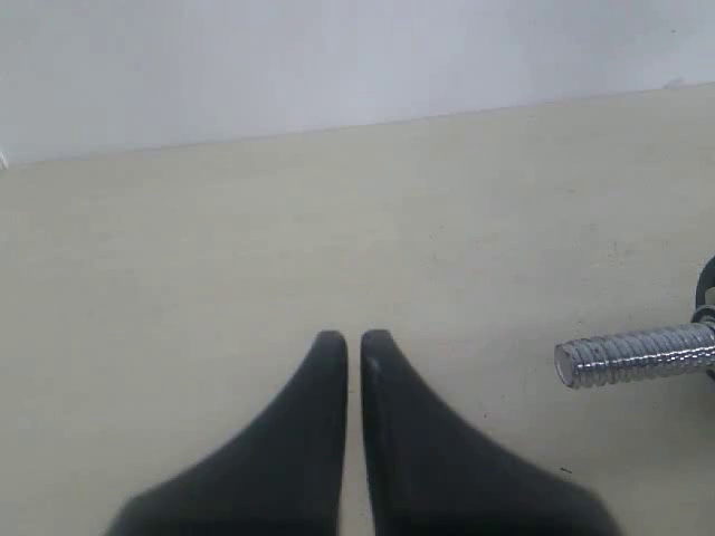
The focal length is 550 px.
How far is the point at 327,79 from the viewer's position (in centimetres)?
61.1

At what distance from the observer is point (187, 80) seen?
23.68 inches

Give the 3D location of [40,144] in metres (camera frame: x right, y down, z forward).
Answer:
(-0.356, -0.111, 0.628)

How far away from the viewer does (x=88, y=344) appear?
1.263 ft

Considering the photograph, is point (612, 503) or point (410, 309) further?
point (410, 309)

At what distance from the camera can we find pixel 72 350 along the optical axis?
0.383 m

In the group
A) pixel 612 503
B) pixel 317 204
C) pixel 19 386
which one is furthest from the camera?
pixel 317 204

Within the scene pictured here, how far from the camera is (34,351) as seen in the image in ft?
1.266

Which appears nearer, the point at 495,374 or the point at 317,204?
the point at 495,374

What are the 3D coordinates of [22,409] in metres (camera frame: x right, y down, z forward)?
(-0.206, 0.103, 0.344)

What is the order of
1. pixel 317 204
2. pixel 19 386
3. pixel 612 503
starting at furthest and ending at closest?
pixel 317 204
pixel 19 386
pixel 612 503

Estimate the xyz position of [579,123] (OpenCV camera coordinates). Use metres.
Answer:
(0.236, -0.126, 0.584)

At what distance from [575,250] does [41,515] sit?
372 millimetres

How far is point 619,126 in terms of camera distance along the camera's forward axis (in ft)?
1.857

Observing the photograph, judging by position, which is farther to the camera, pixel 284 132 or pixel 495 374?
pixel 284 132

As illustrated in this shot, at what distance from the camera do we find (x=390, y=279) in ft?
1.330

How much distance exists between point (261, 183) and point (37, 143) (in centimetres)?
28.0

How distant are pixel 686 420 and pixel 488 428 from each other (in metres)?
0.101

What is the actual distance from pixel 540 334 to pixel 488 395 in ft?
0.198

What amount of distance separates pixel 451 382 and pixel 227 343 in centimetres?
15.1

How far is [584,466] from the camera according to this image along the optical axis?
0.273 meters

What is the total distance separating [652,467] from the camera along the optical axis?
0.881 ft

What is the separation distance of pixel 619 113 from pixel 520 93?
107mm
